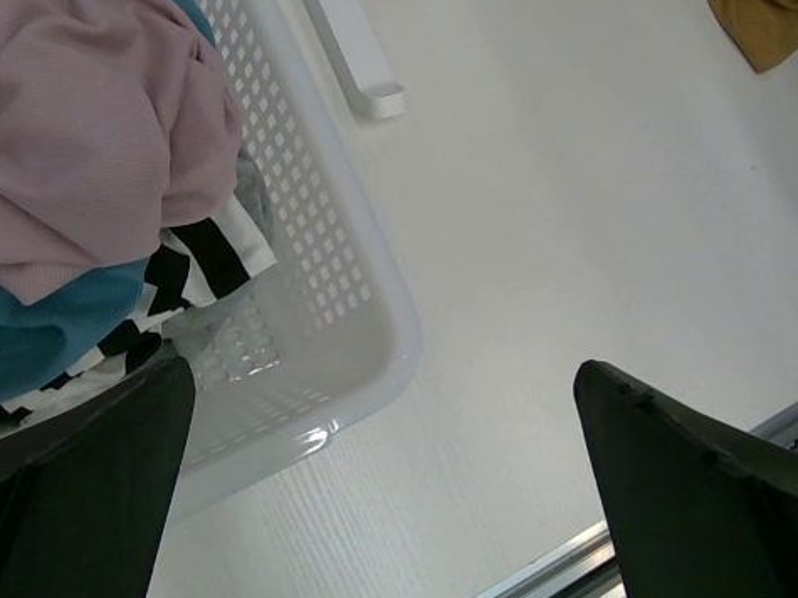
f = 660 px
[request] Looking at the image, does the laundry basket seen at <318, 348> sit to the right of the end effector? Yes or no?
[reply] no
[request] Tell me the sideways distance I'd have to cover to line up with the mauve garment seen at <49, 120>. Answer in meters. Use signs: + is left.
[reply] 0.119
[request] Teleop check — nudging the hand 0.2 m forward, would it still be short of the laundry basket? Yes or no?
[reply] no
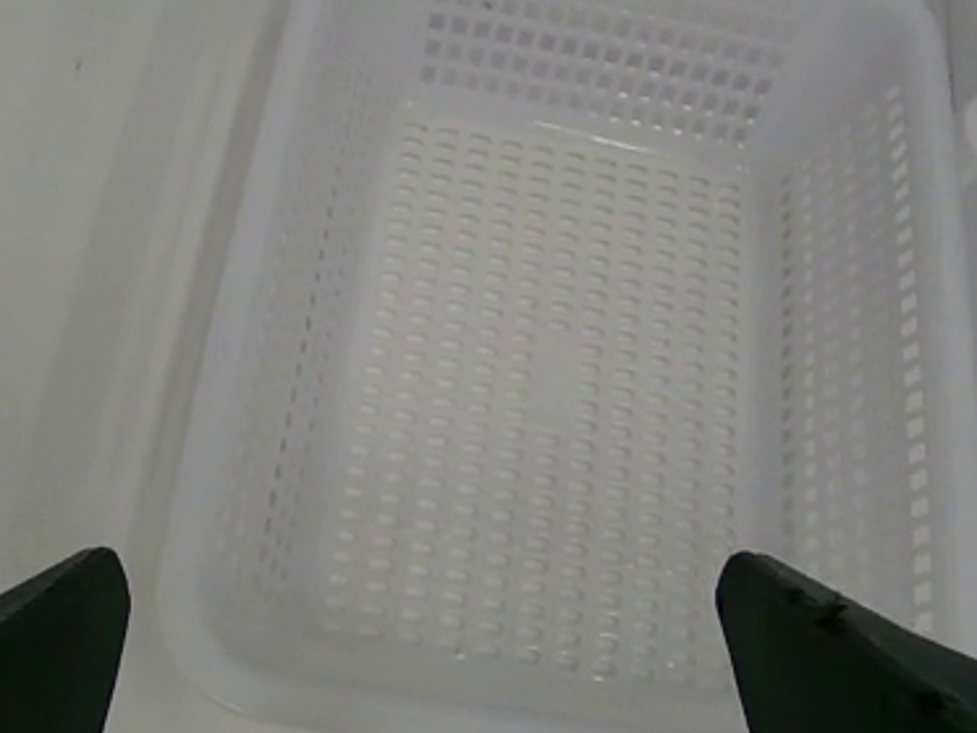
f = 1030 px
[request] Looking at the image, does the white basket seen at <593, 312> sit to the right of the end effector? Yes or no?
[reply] yes
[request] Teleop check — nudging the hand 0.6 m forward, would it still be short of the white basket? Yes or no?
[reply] no
